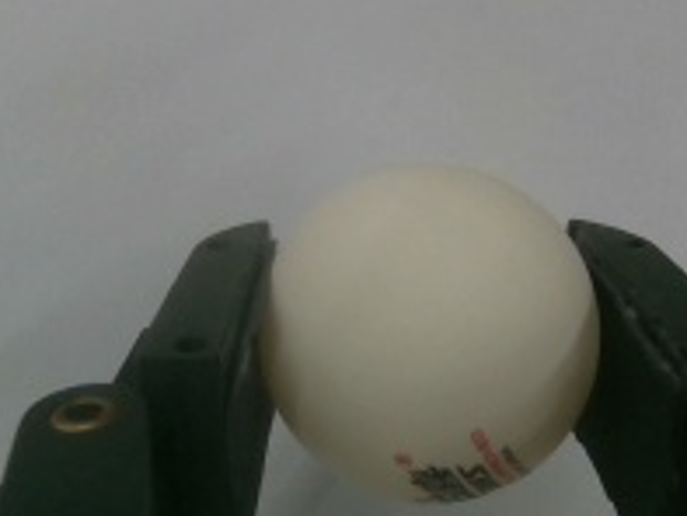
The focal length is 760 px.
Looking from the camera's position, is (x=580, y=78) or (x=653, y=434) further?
(x=580, y=78)

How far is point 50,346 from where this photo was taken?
5.56 inches

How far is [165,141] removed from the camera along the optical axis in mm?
167

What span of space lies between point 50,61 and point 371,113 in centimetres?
7.6

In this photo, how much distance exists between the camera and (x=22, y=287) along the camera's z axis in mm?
147

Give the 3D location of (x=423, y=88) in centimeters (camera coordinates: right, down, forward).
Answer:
(1.9, -4.1, 18.3)

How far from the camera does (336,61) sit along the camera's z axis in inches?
7.25

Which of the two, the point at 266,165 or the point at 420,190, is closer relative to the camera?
the point at 420,190

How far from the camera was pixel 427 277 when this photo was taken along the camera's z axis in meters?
0.069

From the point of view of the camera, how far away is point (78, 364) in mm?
140

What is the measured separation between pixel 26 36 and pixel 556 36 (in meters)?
0.133

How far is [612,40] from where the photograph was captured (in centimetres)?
19.7

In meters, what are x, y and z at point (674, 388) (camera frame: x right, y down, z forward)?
(0.027, 0.011, 0.062)

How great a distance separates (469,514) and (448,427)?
7.4 centimetres

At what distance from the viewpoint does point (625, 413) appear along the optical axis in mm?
71

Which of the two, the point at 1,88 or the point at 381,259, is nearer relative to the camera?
the point at 381,259

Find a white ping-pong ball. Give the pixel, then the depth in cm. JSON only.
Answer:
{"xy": [427, 329], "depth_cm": 6.7}

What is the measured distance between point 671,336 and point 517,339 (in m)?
0.013
